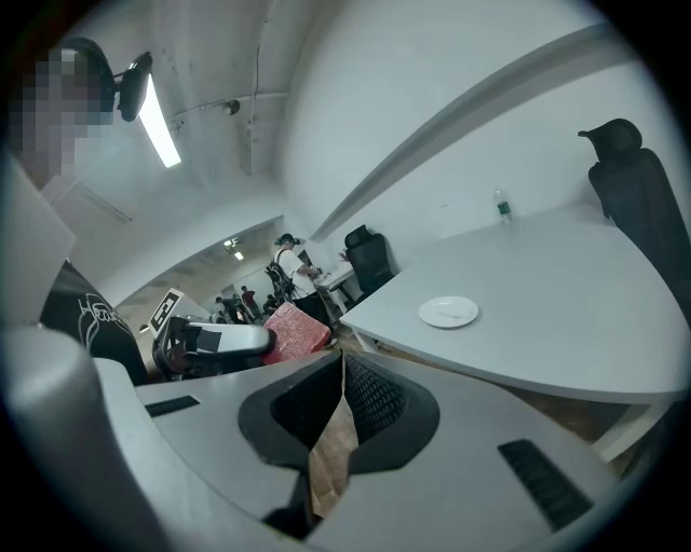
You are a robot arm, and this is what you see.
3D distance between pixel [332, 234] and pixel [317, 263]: 84 centimetres
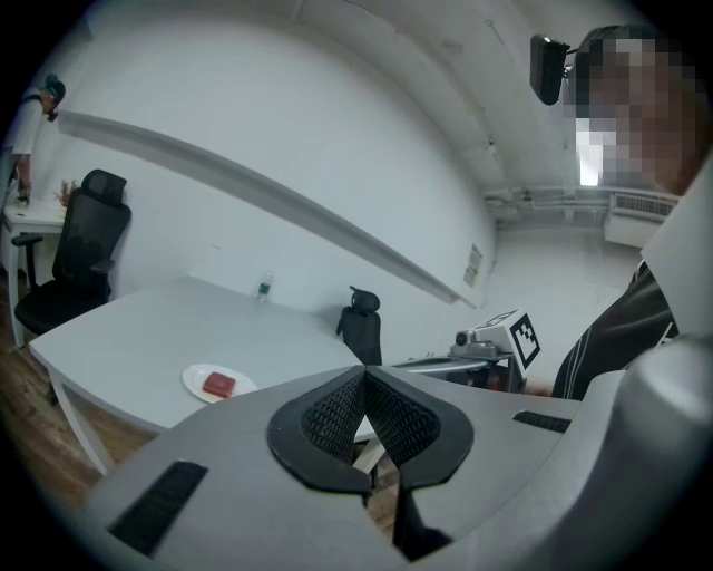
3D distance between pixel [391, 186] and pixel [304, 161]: 69 centimetres
